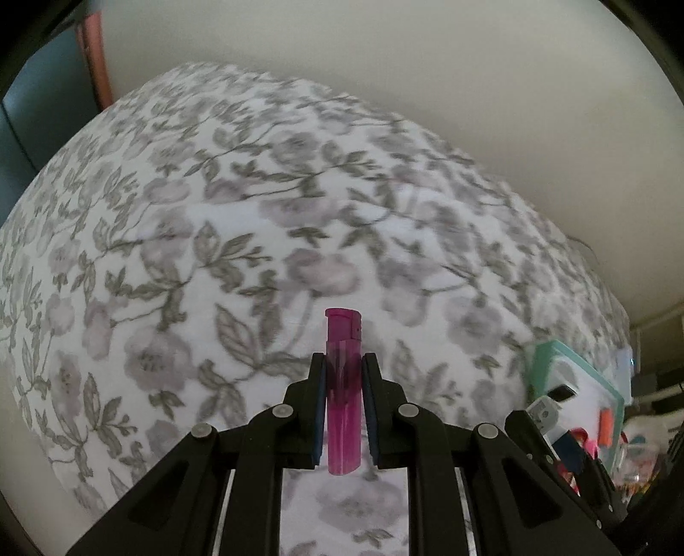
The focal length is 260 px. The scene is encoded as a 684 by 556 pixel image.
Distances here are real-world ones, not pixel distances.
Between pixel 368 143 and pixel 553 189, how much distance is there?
33.5 centimetres

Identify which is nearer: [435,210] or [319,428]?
[319,428]

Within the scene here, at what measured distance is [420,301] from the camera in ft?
0.774

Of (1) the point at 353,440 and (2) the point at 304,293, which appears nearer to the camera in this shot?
(1) the point at 353,440

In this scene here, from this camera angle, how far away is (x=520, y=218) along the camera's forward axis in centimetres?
31.7

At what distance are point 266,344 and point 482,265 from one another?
239 mm

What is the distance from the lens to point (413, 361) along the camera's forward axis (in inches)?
8.44

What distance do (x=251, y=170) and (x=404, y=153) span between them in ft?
0.659

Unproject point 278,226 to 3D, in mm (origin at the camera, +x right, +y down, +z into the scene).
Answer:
(-59, -64, 237)

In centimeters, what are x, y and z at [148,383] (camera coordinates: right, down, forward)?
(-15.8, 7.3, 16.5)

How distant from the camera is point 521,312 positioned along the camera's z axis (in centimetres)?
25.6

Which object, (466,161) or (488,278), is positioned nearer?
(488,278)

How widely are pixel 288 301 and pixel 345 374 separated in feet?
0.390

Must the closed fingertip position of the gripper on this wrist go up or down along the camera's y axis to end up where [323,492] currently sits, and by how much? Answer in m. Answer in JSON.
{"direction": "down", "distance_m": 0.120}

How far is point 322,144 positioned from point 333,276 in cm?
18.4

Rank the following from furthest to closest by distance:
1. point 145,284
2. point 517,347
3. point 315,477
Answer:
point 517,347
point 145,284
point 315,477

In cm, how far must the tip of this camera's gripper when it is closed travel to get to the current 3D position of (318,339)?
7.9

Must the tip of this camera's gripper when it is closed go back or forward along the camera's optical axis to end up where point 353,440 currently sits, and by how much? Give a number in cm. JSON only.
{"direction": "back", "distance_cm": 2.6}

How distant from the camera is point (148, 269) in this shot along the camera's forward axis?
0.198 m

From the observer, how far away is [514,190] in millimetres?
342

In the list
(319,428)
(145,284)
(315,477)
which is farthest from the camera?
(145,284)

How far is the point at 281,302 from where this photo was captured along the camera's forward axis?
0.699ft

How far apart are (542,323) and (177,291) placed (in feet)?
1.315

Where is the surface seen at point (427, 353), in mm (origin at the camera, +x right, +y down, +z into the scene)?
(76, 53, 219)

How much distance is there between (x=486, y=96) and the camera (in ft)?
0.887

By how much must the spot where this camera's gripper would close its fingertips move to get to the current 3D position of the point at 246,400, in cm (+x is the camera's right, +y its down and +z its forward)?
(-7.1, 4.6, 4.9)

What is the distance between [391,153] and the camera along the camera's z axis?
309 mm
